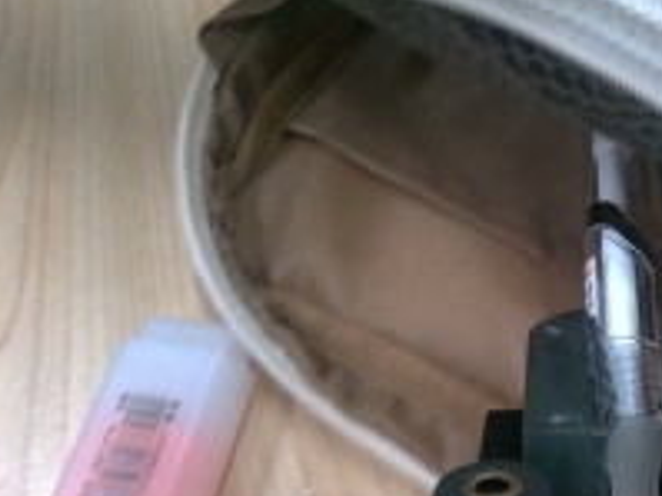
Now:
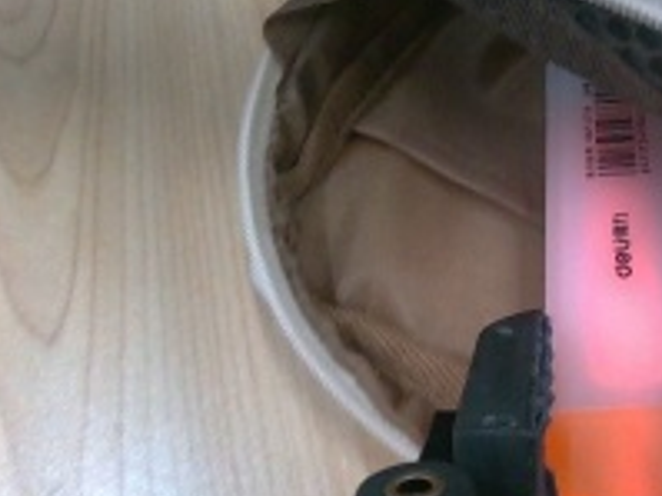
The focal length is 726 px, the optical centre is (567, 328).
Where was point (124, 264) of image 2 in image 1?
[71, 271]
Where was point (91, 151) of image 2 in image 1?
[39, 167]
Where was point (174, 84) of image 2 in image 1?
[120, 103]
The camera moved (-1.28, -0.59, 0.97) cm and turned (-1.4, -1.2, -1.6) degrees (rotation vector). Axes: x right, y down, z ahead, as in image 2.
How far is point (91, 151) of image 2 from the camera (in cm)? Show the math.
Match in image 1: (39, 167)
Lens distortion: small
Without the rotation = (39, 167) rotated by (1.4, 1.2, 1.6) degrees = (64, 136)
Shift in x = 64 − 91 = -27 px
Pixels from centre = 64 − 567 = -503 px
Depth = (focal length × move right − pixels from centre × move ahead) / shift = (726 × (-1.28) − (-503) × 0.97) / (-27) = (-929.28 − (-487.91)) / (-27) = -441.37 / (-27) = 16.3 cm
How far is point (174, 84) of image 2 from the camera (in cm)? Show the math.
Match in image 1: (120, 103)
Lens distortion: small
Without the rotation = (120, 103) rotated by (1.4, 1.2, 1.6) degrees = (144, 74)
Shift in x = 144 − 174 = -30 px
Pixels from centre = 144 − 567 = -423 px
Depth = (focal length × move right − pixels from centre × move ahead) / shift = (726 × (-1.28) − (-423) × 0.97) / (-30) = (-929.28 − (-410.31)) / (-30) = -518.97 / (-30) = 17.3 cm
